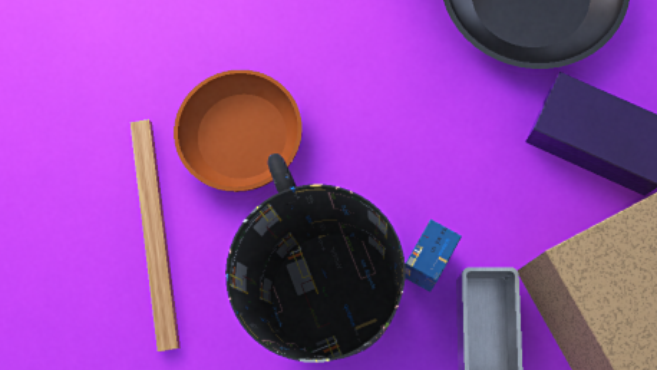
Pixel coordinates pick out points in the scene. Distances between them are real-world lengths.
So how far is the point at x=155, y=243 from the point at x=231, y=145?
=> 3.7 inches
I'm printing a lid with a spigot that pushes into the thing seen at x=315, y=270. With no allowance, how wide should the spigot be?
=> 3.8 inches
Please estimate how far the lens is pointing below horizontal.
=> 73 deg
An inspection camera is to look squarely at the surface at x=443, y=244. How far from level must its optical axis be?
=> 90 deg
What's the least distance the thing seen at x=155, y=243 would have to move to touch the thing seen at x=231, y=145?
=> 0.9 inches
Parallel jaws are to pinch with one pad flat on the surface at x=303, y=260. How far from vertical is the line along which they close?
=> 0 deg
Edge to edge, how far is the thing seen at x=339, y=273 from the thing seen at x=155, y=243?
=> 2.8 inches
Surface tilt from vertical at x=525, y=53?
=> 56 deg
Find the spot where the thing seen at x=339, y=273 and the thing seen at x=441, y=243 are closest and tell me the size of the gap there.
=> 0.2 inches
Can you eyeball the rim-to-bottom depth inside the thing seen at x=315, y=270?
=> 4.8 inches
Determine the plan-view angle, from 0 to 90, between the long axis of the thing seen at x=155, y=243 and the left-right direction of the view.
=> 81 deg
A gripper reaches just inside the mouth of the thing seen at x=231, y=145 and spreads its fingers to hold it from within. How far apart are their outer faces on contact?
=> 3.5 inches
